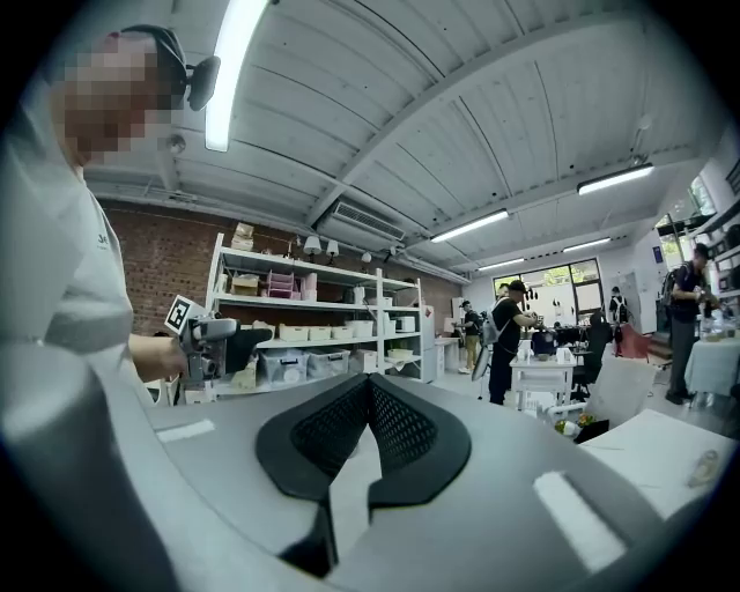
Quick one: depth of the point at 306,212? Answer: The point at 306,212 lies at roughly 2577 mm from the camera.
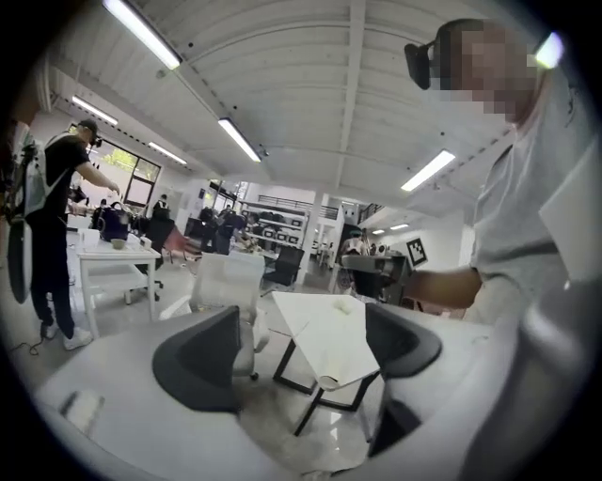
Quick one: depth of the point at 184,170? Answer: The point at 184,170 lies at roughly 3909 mm from the camera.
